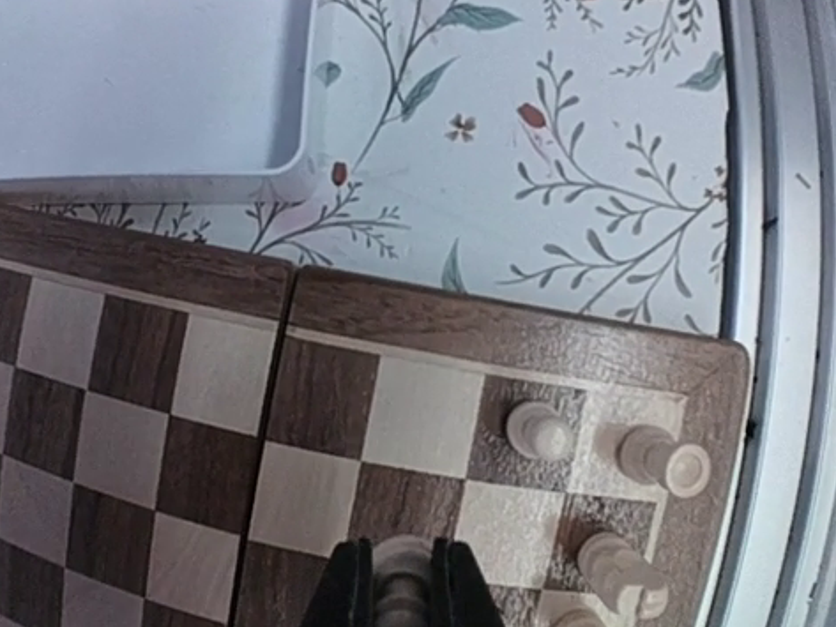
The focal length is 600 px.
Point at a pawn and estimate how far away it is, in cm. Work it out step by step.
Pixel: (539, 433)
Opposite edges: (521, 453), (559, 416)
Size in the image = √((559 - 521)² + (453 - 416)²) = 53 px
Physical size ≈ 1.5 cm
Depth = focal length · physical size / size in the image = 600 · 1.5 / 53 = 17.0 cm
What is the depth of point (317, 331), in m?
0.17
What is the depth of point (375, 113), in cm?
20.5
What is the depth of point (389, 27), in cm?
21.0
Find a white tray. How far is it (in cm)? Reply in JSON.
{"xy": [76, 23], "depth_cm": 21.3}
